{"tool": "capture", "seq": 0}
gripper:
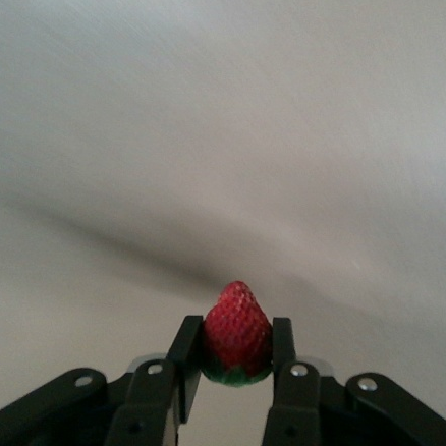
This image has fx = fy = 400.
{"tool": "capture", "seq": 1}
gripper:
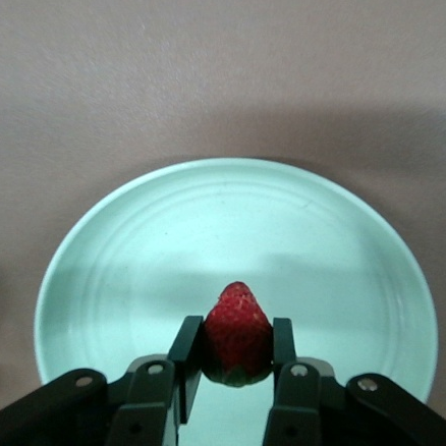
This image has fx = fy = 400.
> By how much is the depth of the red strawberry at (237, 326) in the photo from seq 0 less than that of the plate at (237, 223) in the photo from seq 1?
56 mm.
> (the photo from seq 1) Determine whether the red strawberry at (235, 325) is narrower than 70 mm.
Yes.
